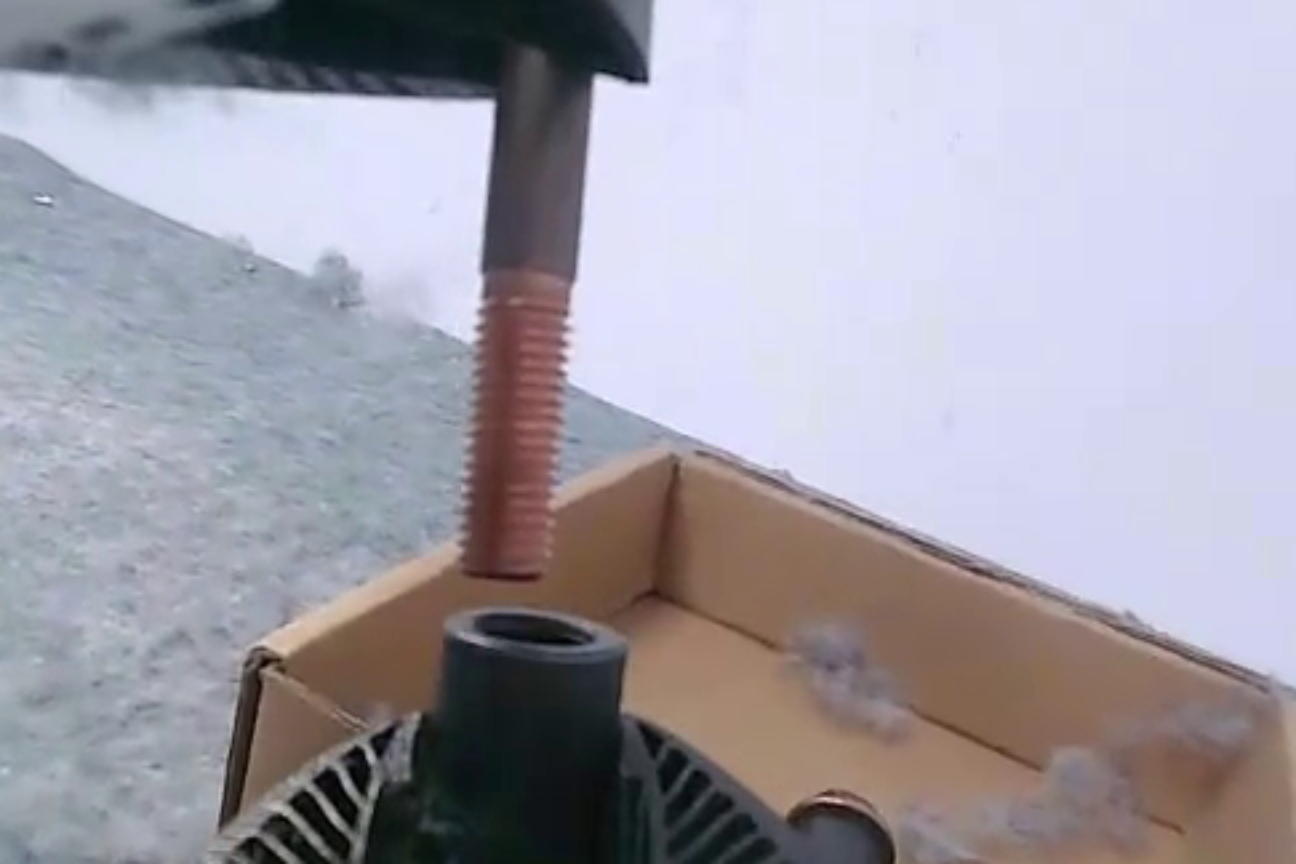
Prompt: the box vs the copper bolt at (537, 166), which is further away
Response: The box.

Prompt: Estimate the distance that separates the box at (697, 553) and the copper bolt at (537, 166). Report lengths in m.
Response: 0.208 m.

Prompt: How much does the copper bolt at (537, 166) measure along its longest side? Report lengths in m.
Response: 0.050 m.

